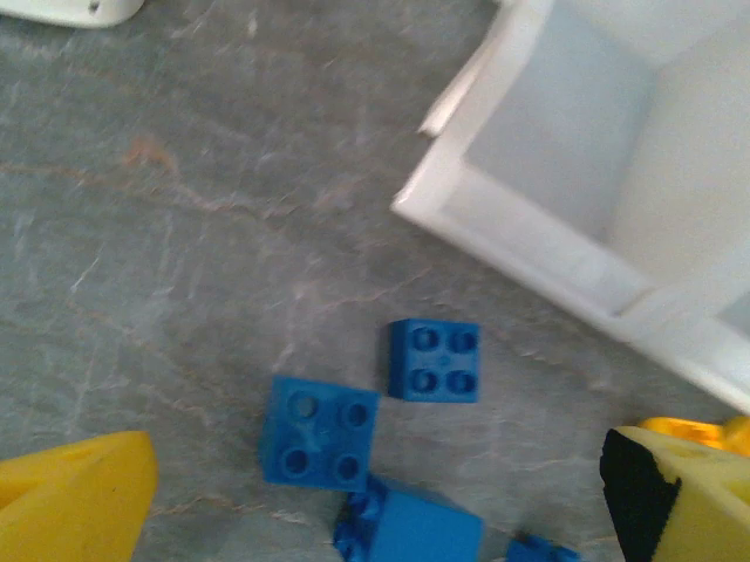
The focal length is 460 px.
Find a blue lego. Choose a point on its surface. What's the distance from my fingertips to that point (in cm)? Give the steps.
Where the fingertips would meet: at (375, 452), depth: about 9.4 cm
Blue lego: at (434, 351), depth: about 17.9 cm
Forward = object depth - fingertip depth = 17.9 - 9.4 = 8.5 cm
Right of the fingertips: about 2.4 cm
Down from the fingertips: about -0.8 cm
Straight-line distance = sqrt(forward^2 + right^2 + down^2) = sqrt(8.5^2 + 2.4^2 + (-0.8)^2) = 8.9 cm
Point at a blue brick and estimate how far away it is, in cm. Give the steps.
Location: (316, 439)
Opposite edges: (309, 484), (325, 383)
Span in pixels = sqrt((325 - 309)^2 + (484 - 383)^2) = 102 px
Physical span: about 3.1 cm
Distance from the camera = focal length * physical span / span in pixels = 460 * 3.1 / 102 = 14.0 cm
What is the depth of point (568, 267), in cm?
18.2
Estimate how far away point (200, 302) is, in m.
0.176
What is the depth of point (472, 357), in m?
0.185
